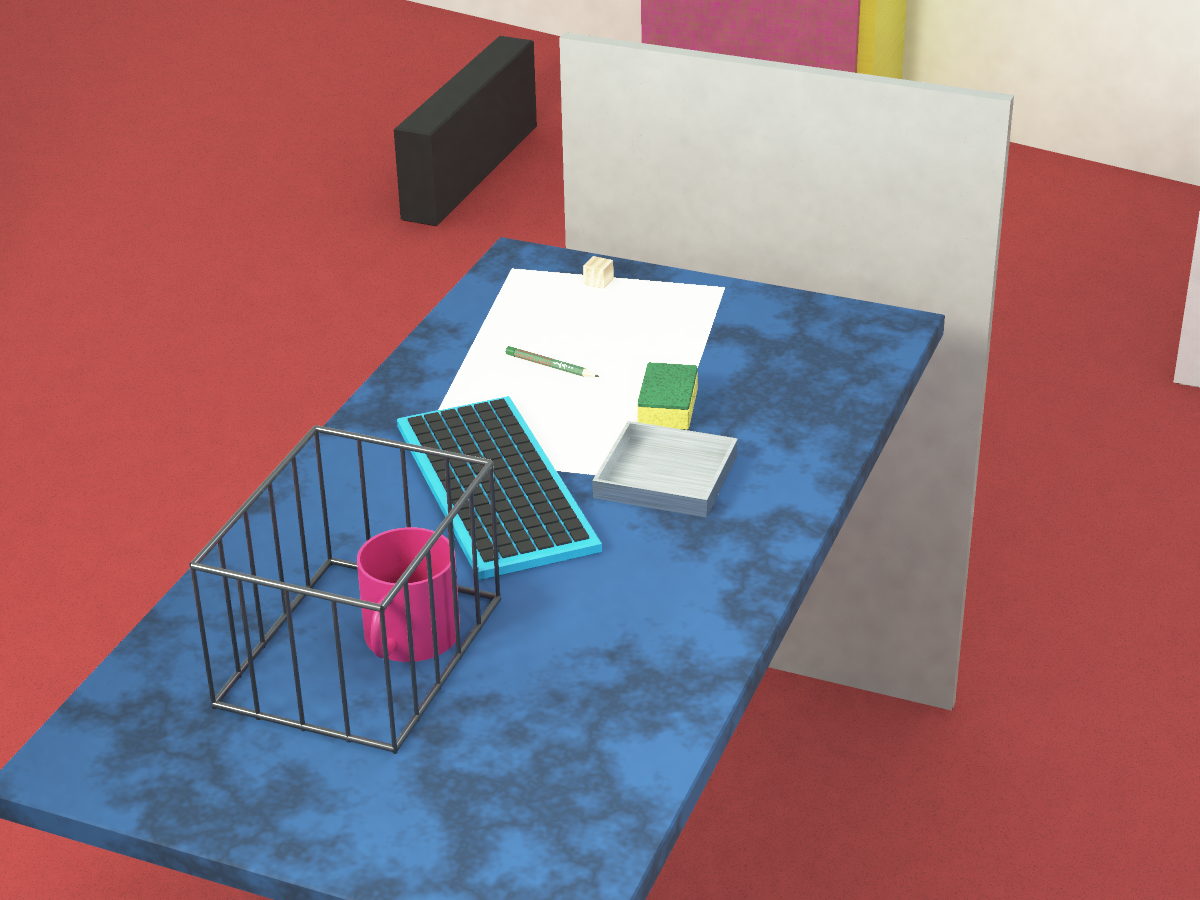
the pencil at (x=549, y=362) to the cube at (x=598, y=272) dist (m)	0.20
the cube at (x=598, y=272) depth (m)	2.57
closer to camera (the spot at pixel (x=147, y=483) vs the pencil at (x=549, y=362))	pencil at (x=549, y=362)
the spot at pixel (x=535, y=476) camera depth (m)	2.22
